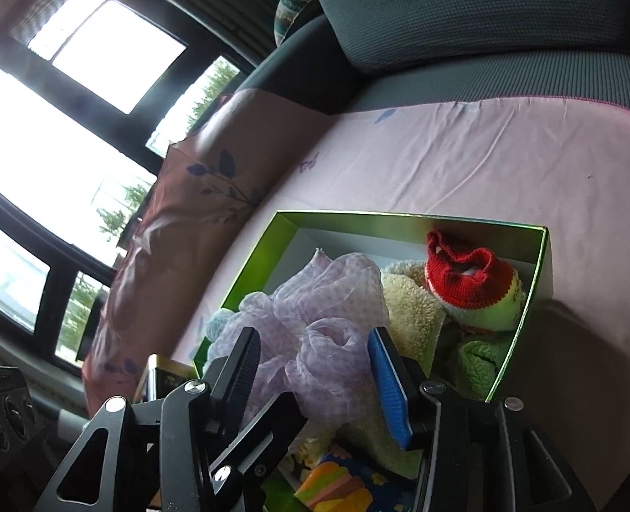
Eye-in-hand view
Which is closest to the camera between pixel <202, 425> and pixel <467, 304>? pixel <202, 425>
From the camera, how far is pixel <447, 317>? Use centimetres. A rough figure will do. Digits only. 15
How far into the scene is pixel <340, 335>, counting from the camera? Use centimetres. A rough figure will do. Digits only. 12
